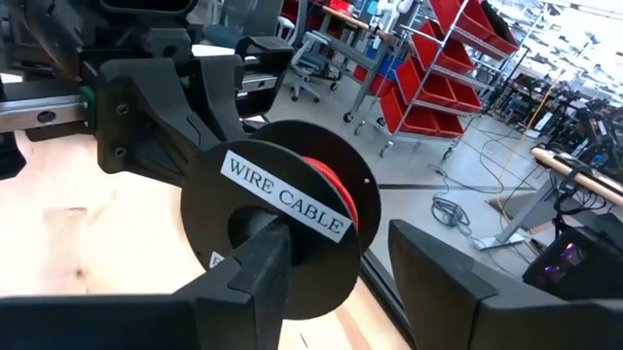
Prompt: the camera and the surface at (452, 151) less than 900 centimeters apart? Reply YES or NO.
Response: YES

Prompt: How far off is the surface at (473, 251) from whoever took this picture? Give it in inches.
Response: 85.5 inches

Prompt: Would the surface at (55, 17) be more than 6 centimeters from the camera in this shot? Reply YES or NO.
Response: YES

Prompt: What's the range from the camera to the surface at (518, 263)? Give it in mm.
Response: 2244 millimeters

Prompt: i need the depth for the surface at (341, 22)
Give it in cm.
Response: 363.3 centimeters

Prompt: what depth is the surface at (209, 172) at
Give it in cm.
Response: 10.7 centimeters

